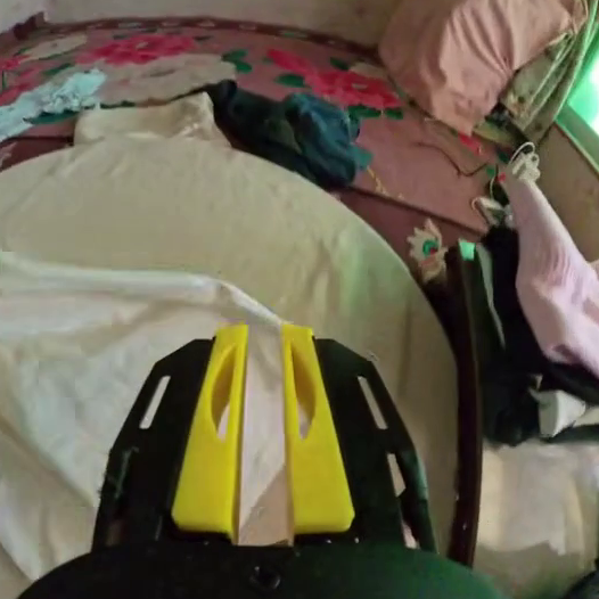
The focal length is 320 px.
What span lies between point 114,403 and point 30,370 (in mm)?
122

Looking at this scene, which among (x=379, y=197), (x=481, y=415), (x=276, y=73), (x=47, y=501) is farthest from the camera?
(x=276, y=73)

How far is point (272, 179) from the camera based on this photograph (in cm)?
54.7

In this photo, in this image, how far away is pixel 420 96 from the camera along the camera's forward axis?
1.15 meters

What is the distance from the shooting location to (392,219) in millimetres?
657

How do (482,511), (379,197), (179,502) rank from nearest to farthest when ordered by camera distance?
(179,502)
(482,511)
(379,197)

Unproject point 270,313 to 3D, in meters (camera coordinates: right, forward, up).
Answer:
(-0.036, 0.399, -0.018)

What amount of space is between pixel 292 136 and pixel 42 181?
483 mm

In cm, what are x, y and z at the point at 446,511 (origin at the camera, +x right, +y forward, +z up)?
(18.9, 31.5, -25.0)

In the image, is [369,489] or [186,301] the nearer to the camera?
[369,489]

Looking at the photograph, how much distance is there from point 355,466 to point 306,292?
1.200 ft

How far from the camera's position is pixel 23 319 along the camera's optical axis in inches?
12.30

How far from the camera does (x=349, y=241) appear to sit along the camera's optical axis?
500mm

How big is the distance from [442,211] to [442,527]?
0.67 meters

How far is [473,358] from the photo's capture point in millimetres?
392

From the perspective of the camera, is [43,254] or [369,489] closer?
[369,489]

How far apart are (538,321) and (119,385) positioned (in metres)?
0.46

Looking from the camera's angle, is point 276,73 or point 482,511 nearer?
point 482,511

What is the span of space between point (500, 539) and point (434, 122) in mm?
1309

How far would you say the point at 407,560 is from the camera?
43 millimetres

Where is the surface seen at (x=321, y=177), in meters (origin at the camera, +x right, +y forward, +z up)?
(0.047, 0.620, 0.245)

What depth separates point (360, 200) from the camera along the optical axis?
26.07 inches

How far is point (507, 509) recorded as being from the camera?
0.28 metres
